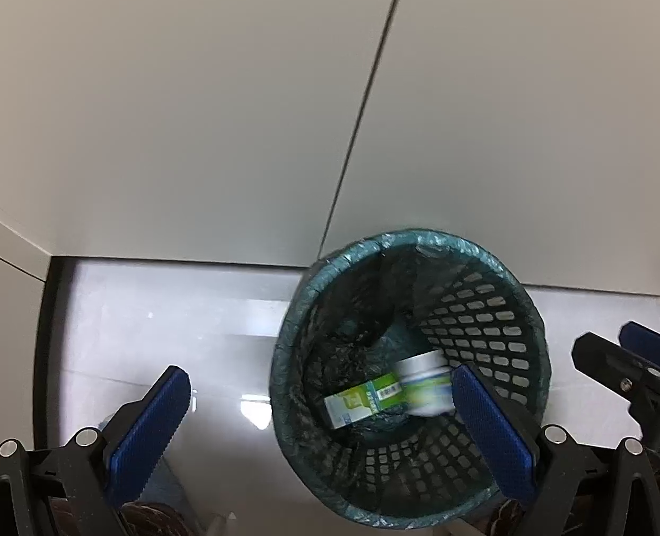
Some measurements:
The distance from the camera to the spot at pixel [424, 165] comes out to 8.4 inches.
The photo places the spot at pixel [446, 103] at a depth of 6.1 inches.
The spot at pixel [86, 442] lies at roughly 2.3 inches from the camera.
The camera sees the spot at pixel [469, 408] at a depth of 3.7 inches.
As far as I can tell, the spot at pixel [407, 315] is 17.3 inches from the camera.
